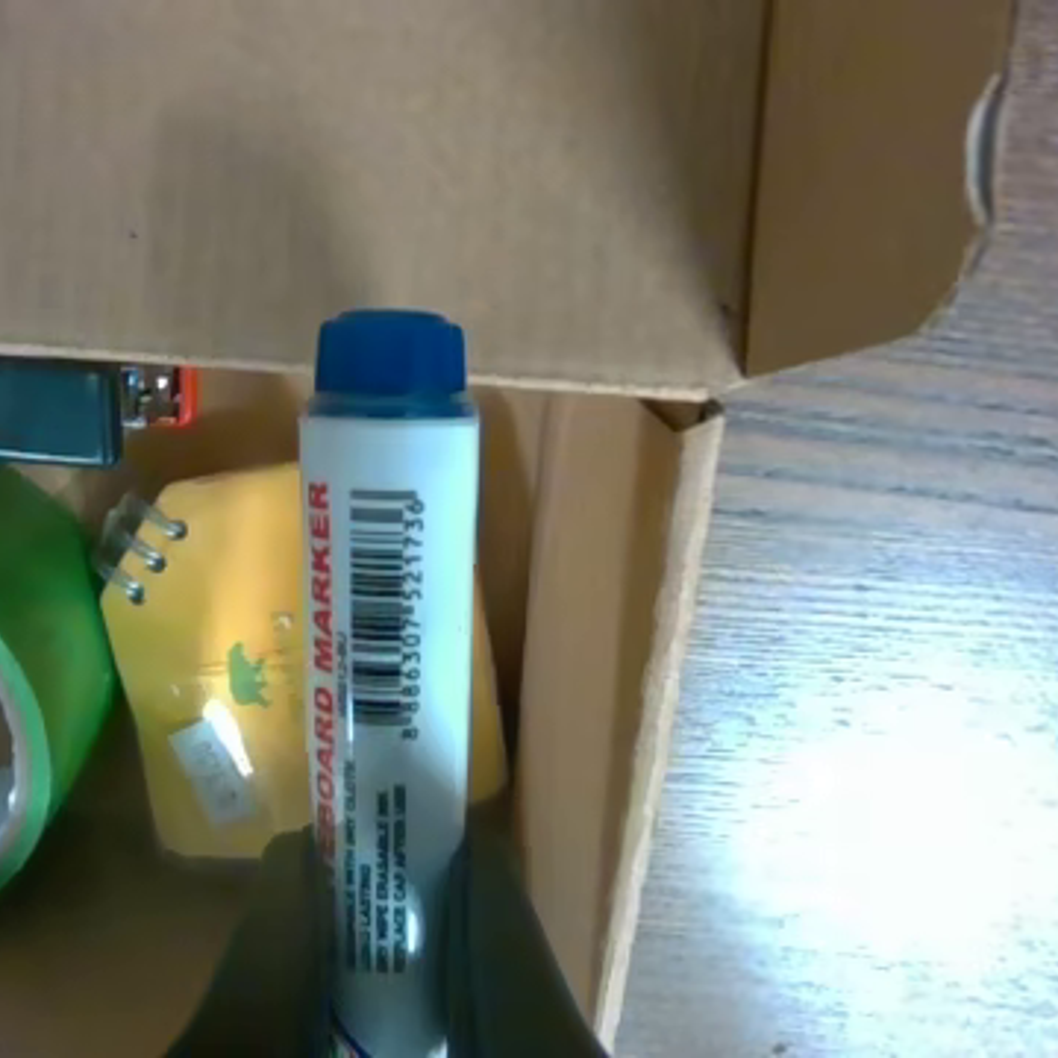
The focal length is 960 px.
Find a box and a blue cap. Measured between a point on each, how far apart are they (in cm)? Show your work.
Box: pixel (668, 180), depth ≈ 10.6 cm
Blue cap: pixel (392, 354), depth ≈ 7.3 cm
Difference across the image ≈ 4.0 cm
Depth difference = 10.6 - 7.3 = 3.3 cm
Total distance = √(difference across the image² + depth difference²) = √(4.0² + 3.3²) = 5.2 cm
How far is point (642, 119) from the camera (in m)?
0.106
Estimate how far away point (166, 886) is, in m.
0.215
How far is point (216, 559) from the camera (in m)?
0.194
